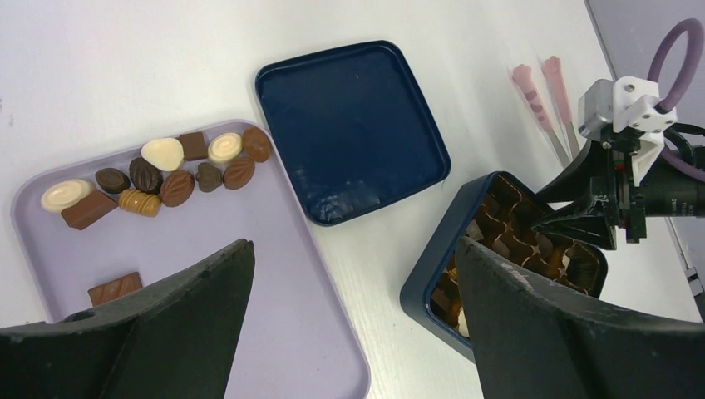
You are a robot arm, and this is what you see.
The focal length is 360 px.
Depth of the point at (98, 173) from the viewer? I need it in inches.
I'd say 12.1in.

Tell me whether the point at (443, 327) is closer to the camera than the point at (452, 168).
Yes.

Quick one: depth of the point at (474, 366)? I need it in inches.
15.7in.

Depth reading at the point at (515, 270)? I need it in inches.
Roughly 4.1in.

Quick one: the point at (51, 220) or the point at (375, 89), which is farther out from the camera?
The point at (375, 89) sits farther back.

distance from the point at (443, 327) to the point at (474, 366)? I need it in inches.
It comes to 3.9in.

